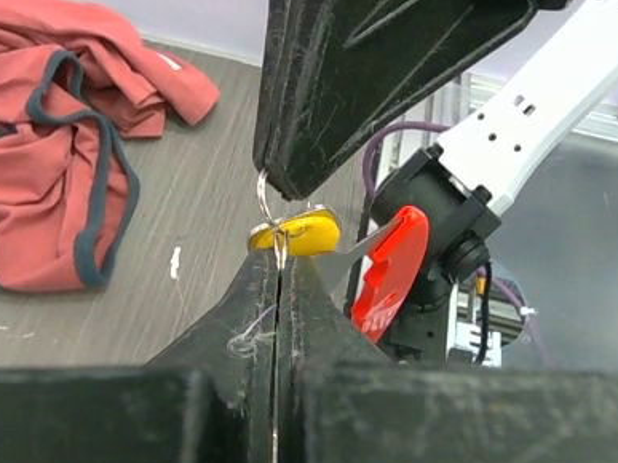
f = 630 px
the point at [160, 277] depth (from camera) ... 53.4 cm
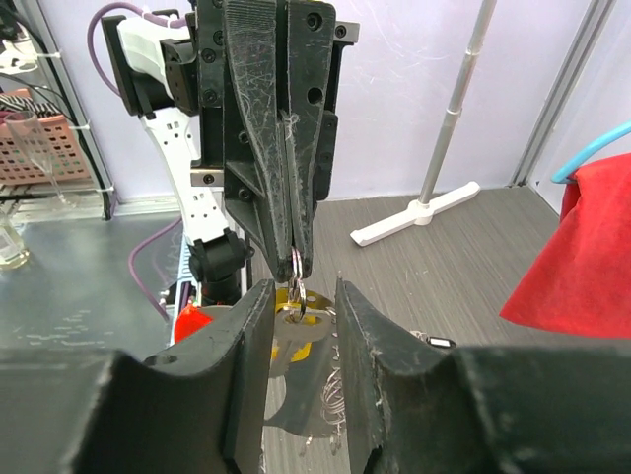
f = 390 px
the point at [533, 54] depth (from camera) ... 80.1 cm
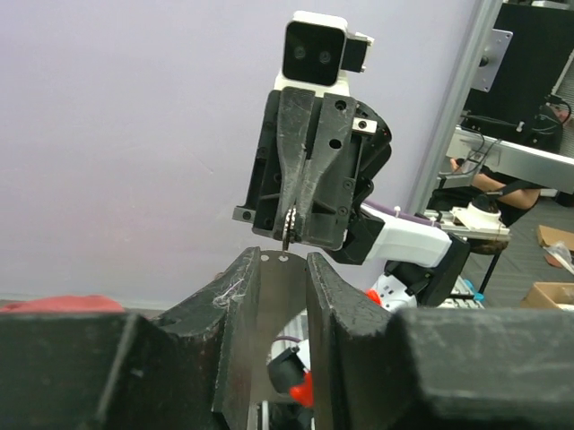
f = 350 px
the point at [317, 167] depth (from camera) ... 19.2 cm
